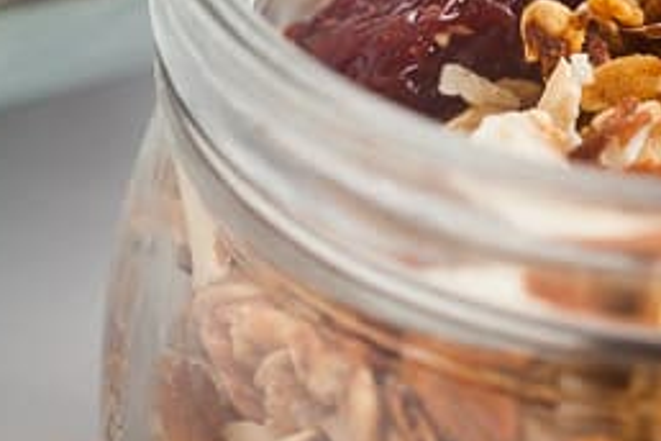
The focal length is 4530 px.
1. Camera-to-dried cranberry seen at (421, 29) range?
About 35.3 centimetres.
